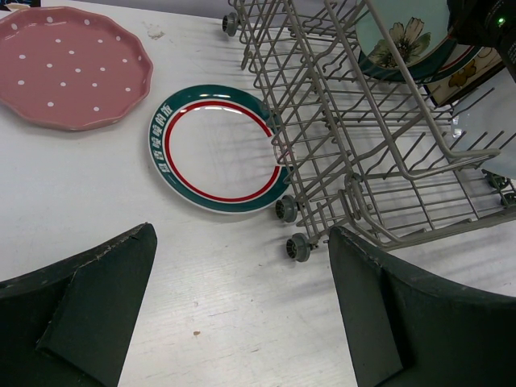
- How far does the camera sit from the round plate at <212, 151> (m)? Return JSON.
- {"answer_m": 0.426}
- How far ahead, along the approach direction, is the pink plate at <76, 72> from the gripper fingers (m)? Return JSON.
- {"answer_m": 0.295}
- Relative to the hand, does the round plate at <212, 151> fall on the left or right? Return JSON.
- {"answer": "left"}
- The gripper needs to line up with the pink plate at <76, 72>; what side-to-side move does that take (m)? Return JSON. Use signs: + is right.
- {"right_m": -0.223}
